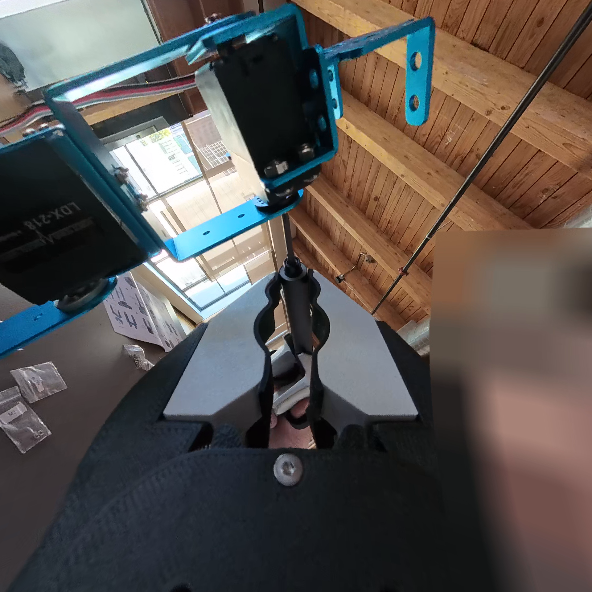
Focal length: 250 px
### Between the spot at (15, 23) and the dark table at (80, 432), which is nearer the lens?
The dark table at (80, 432)

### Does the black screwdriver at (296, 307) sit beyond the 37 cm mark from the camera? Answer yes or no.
No

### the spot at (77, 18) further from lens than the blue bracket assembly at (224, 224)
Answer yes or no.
Yes

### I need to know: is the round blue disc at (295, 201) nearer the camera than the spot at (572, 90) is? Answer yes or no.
Yes

